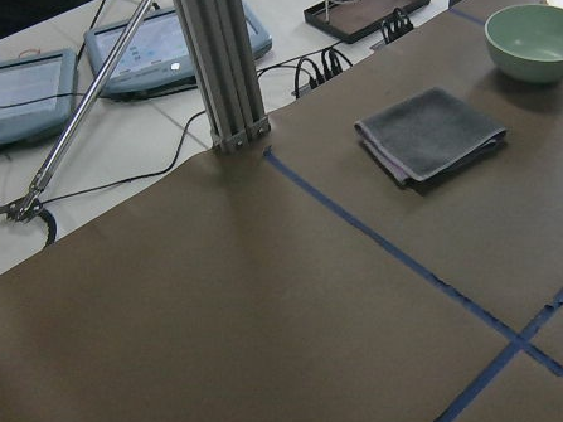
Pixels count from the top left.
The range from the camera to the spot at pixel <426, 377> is 19 in.
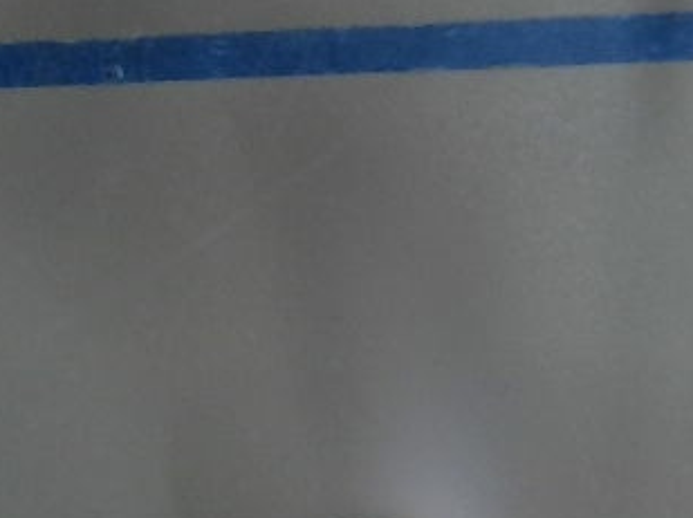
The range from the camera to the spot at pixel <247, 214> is 9 in.
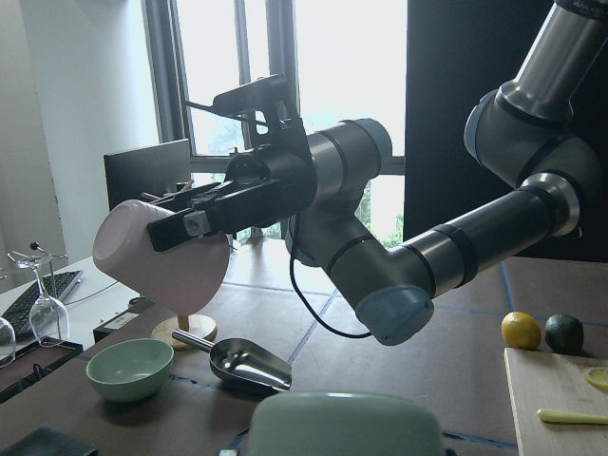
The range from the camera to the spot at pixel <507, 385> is 28 in.
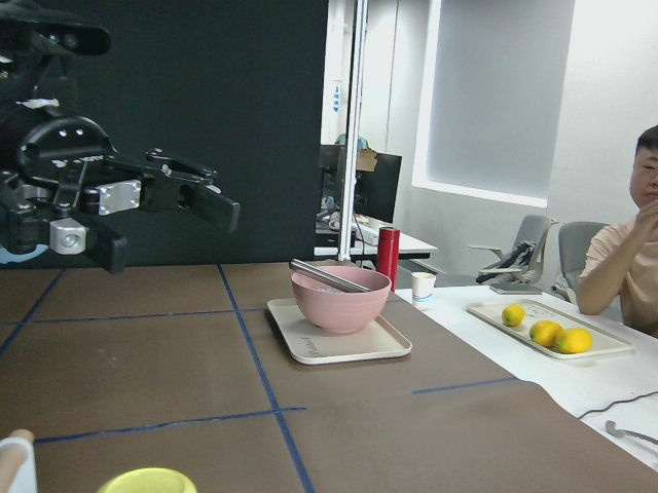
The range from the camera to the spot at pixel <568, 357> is 43 in.
